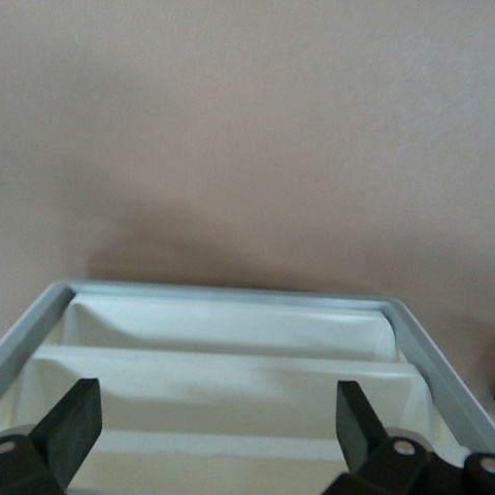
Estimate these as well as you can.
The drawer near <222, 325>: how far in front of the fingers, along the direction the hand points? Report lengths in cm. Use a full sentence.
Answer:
The approach depth from the fingertips to the drawer near <222, 325> is about 15.4 cm.
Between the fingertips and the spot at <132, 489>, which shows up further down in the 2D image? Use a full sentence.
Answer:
In the 2D image, the spot at <132, 489> appears further down.
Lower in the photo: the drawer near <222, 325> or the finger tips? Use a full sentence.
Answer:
In the photo, the finger tips appear lower than the drawer near <222, 325>.
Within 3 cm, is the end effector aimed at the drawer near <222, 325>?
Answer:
yes
